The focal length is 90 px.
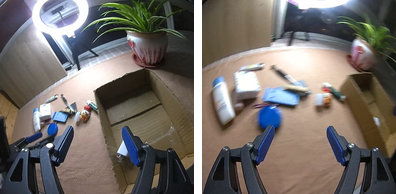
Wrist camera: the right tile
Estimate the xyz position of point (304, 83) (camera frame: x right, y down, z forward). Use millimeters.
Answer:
(14, -37, 256)

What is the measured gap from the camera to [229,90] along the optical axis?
0.203 m

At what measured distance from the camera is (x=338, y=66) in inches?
13.86

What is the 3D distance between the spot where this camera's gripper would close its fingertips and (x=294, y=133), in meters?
0.061

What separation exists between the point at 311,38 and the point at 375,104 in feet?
1.675

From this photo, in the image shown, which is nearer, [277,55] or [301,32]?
[277,55]

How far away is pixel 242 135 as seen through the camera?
0.154 m

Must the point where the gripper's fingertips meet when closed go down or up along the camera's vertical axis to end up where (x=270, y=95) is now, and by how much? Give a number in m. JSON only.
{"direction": "up", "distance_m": 0.045}

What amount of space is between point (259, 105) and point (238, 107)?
51 mm

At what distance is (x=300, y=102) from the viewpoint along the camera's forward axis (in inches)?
8.73

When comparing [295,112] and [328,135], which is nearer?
[328,135]

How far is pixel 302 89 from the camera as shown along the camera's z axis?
0.729ft

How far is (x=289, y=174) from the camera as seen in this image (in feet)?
0.422

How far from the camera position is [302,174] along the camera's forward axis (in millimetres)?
131

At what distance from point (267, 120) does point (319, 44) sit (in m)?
0.481

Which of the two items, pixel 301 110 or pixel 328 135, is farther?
pixel 301 110

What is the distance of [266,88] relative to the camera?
22.6 cm

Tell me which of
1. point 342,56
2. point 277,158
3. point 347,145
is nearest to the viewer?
point 347,145

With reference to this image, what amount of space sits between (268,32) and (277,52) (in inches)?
4.41

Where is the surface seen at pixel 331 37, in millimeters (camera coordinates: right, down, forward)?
(244, -459, 563)

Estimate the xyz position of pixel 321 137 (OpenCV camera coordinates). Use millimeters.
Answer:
(50, 88, 182)

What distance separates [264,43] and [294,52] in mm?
143

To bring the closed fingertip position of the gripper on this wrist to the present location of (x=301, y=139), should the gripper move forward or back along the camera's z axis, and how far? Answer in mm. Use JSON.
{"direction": "forward", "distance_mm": 45}

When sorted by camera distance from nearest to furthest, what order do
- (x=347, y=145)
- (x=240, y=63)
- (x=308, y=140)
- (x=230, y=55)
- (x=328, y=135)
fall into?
(x=347, y=145)
(x=328, y=135)
(x=308, y=140)
(x=240, y=63)
(x=230, y=55)

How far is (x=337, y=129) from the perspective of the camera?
0.649 feet

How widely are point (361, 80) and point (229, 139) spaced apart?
436 millimetres

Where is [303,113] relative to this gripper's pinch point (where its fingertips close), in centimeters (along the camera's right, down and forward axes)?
(0.8, -0.3, 7.8)
